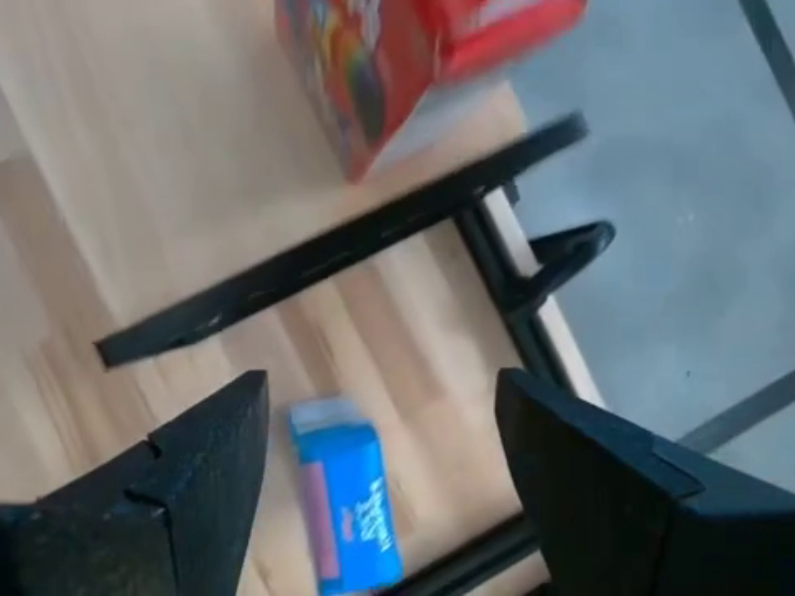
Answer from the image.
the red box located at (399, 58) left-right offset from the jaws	0.004 meters right
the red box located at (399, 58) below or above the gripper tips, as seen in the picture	above
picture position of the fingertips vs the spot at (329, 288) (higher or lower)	lower
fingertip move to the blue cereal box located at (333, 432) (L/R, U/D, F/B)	0.013 meters left, then 0.097 meters down, then 0.126 meters forward
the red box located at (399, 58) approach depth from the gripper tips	0.043 meters
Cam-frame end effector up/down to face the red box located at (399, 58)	up
